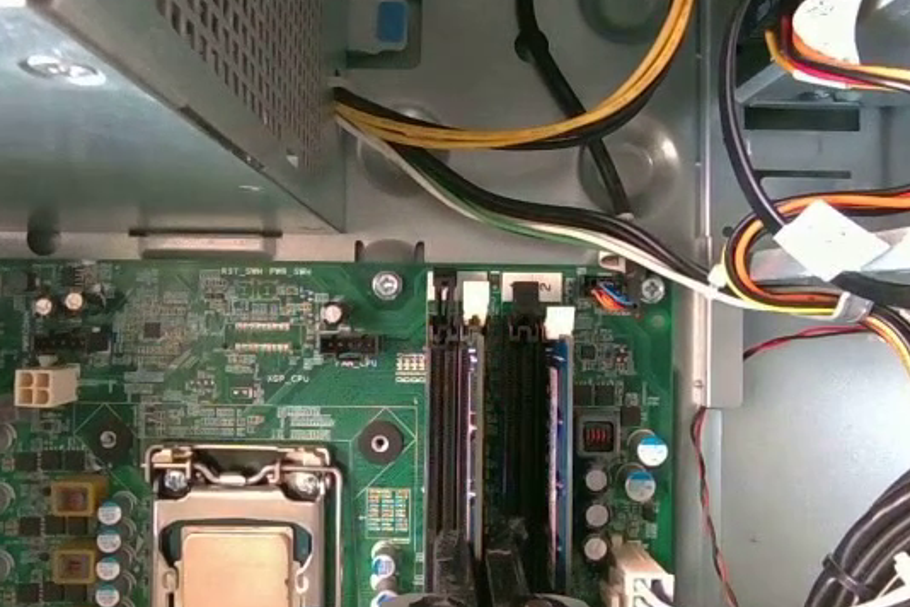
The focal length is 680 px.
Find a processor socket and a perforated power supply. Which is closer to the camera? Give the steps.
Processor socket: at (239, 578), depth ≈ 17.9 cm
Perforated power supply: at (147, 50), depth ≈ 6.2 cm
Comparison: 6.2 < 17.9
Closer to the camera: perforated power supply
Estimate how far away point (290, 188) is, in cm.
12.4
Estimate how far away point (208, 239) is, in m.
0.19
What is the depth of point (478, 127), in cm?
19.6
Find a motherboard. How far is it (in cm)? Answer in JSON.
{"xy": [232, 355], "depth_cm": 18.6}
